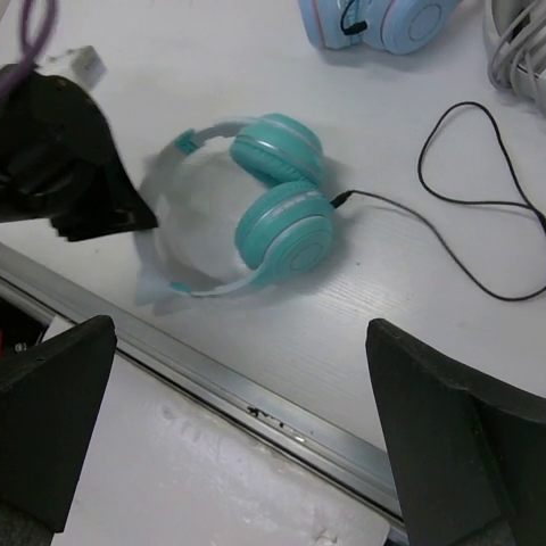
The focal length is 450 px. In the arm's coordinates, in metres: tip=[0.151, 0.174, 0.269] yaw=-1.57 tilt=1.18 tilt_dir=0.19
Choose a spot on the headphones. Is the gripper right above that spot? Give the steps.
Headphones: at (398, 27)
Where the gripper would land: (373, 366)
Offset right in the picture ≈ 0.049 m
Offset up in the picture ≈ 0.279 m
Picture right, in the arm's axes = (cos(yaw), sin(yaw)) = (cos(-1.57), sin(-1.57)) = (0.001, -1.000)
Picture up, in the arm's axes = (-sin(yaw), cos(yaw)) = (1.000, 0.001)
Move = offset right × picture right + offset up × picture up = 0.049 × (0.001, -1.000) + 0.279 × (1.000, 0.001) = (0.279, -0.049) m
New position = tip + move = (0.151, 0.174) + (0.279, -0.049) = (0.430, 0.125) m
Length of the move = √(0.279² + (-0.049)²) = 0.283 m
Lined up (within 0.02 m)? 0.283 ≥ 0.02, so no
